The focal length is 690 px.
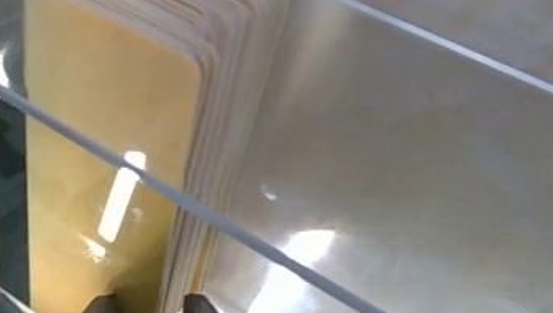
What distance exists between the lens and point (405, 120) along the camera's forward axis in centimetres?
13.0

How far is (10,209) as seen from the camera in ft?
0.457

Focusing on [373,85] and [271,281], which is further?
[271,281]

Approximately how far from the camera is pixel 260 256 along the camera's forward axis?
0.163m

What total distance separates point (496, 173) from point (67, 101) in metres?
0.075

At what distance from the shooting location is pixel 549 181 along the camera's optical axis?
122mm

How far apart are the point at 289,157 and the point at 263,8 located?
0.035 meters

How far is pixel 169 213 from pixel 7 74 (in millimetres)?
38

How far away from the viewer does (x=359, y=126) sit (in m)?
0.135

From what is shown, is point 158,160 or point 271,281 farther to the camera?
point 271,281

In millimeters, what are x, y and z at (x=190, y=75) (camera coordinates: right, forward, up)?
(-13, 103, 12)

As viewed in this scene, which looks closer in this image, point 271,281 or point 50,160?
point 50,160

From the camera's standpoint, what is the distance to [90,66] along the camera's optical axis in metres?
0.109

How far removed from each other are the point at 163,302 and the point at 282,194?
36mm

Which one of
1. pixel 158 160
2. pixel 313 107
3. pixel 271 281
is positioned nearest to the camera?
pixel 158 160

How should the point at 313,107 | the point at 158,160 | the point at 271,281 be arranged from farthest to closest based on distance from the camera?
the point at 271,281, the point at 313,107, the point at 158,160

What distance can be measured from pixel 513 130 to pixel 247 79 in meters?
0.046

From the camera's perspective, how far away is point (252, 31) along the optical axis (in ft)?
0.401

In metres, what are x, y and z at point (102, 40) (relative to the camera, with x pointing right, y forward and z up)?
(-0.027, 0.106, 0.018)

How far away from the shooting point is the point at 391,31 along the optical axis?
123 mm

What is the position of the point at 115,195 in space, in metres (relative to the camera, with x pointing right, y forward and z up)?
(-0.029, 0.120, -0.007)

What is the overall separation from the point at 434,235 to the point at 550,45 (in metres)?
0.042

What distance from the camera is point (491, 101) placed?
0.397 feet
